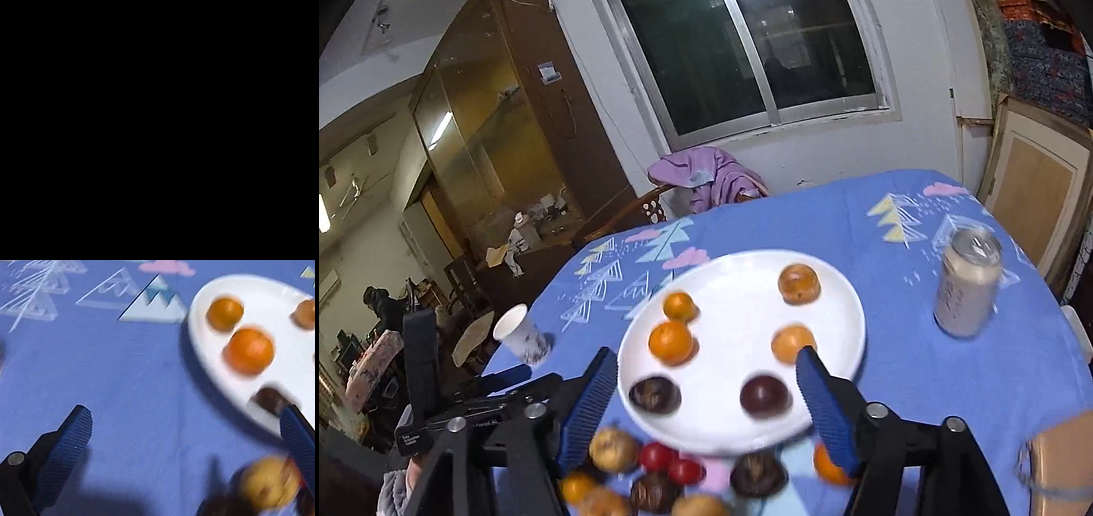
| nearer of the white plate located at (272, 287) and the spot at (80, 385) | the spot at (80, 385) |
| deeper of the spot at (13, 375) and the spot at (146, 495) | the spot at (13, 375) |
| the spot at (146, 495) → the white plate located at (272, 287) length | 313 millimeters |
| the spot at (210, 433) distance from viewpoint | 201 millimeters |
